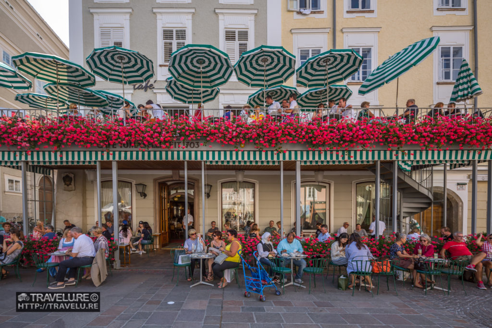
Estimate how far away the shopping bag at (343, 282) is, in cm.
607.4
